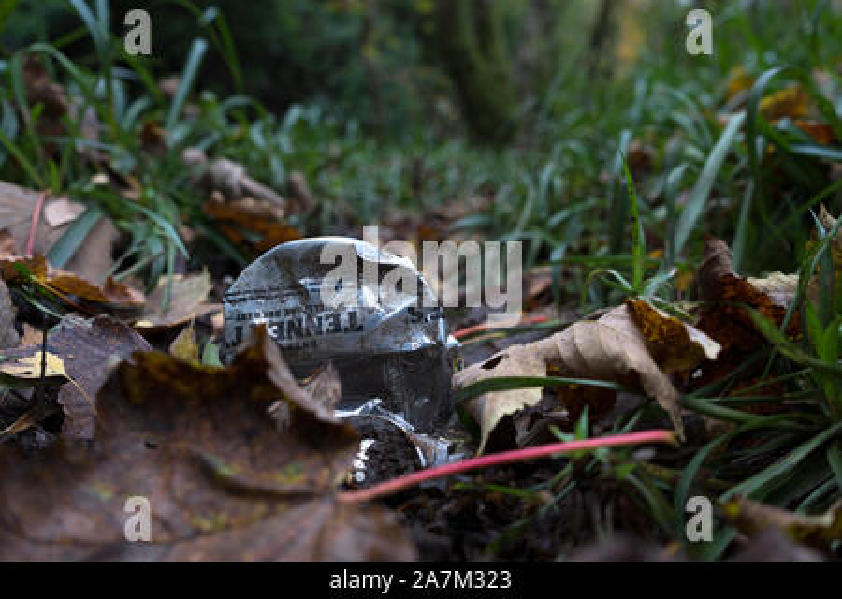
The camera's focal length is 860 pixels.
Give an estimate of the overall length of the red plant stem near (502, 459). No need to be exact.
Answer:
close to 88mm
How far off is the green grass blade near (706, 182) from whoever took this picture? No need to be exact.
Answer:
It's about 436mm away.
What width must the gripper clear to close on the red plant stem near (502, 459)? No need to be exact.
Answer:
Something like 3mm.
